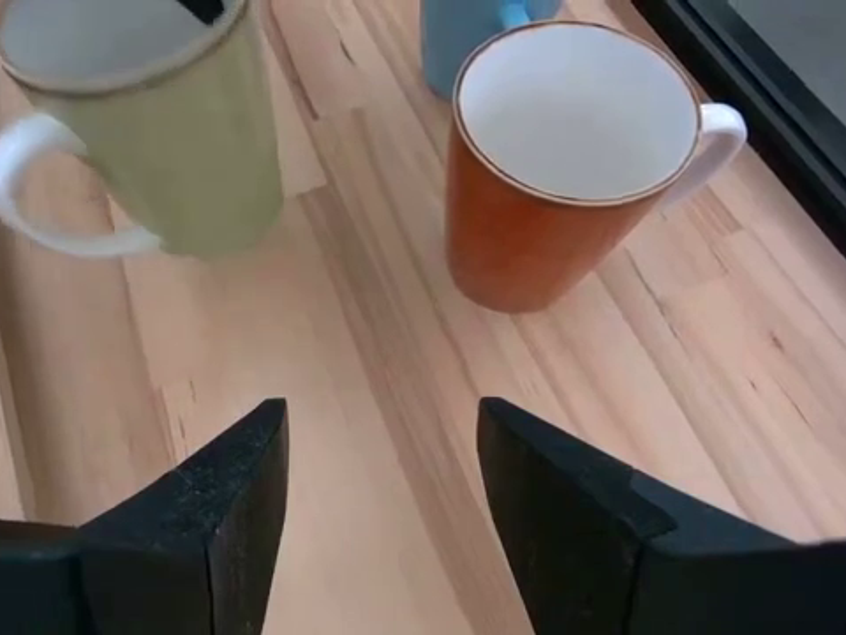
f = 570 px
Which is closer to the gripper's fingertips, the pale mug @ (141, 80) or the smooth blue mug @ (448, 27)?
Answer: pale mug
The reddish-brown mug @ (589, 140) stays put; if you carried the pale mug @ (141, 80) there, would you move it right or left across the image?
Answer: right
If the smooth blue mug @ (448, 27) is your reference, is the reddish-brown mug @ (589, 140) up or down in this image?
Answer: down
